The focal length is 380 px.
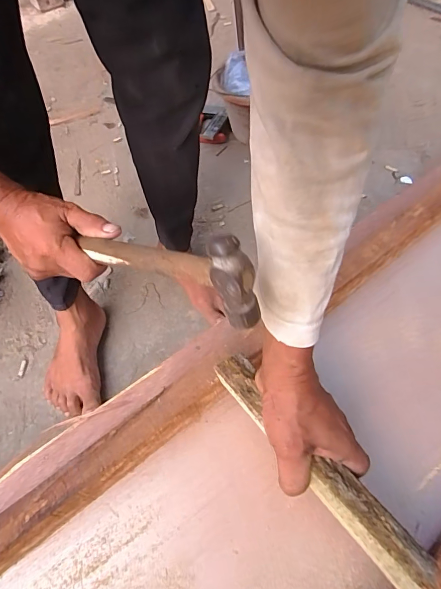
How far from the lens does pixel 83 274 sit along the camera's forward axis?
0.363 m

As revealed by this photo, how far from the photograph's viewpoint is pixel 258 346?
46.7 centimetres

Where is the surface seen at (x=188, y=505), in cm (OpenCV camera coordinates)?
(-3.6, 23.3, 42.1)

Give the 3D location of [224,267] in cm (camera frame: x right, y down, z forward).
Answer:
(0.3, -1.8, 24.9)

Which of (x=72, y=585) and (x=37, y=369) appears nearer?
(x=72, y=585)

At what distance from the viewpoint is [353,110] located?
8.93 inches

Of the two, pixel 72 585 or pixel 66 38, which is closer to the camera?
pixel 72 585

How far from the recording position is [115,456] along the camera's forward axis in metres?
0.398

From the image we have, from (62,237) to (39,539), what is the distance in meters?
0.315

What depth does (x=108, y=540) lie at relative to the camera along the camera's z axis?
40.3cm

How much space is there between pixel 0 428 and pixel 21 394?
0.065m

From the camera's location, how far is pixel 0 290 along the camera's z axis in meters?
0.823

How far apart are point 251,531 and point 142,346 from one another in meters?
0.409

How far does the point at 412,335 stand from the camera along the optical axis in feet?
1.713

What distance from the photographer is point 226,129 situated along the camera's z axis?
105.4 centimetres

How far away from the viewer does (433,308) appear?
1.803 feet

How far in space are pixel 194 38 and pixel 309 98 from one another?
0.318 m

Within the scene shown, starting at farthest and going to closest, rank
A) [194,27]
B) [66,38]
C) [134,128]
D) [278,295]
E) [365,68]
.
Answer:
[66,38] > [134,128] > [194,27] > [278,295] > [365,68]

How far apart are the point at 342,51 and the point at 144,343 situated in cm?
61.7

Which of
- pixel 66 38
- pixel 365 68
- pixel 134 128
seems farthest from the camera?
pixel 66 38

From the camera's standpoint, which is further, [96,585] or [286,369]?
[96,585]

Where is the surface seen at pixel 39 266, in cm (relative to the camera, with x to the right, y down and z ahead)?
(-17.9, -2.7, 36.8)

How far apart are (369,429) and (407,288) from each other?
0.229 meters
